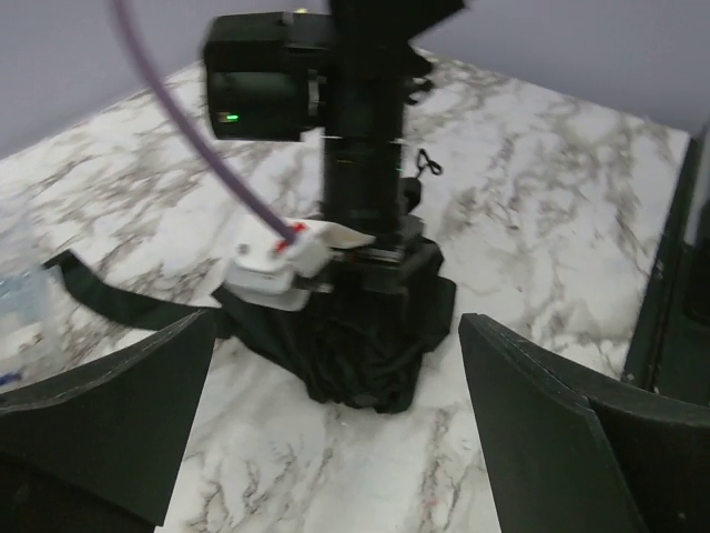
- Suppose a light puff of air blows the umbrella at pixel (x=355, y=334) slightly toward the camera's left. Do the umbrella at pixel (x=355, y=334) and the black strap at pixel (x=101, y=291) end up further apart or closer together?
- closer together
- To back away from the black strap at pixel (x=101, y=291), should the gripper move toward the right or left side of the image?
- right
